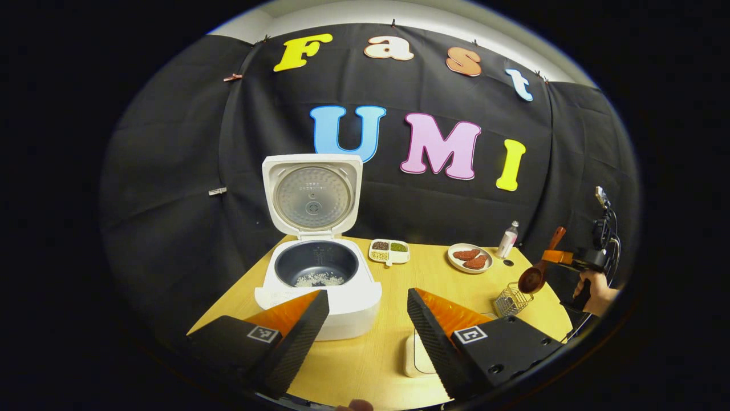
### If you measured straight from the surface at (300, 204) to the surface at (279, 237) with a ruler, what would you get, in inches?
Roughly 21.4 inches

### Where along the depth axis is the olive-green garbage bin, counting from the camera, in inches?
I can't spot any olive-green garbage bin.

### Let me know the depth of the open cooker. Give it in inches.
Roughly 18.6 inches

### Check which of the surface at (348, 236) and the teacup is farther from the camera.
I'd need a view that shows the teacup, and this one doesn't.

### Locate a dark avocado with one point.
I can't find the dark avocado in this picture.

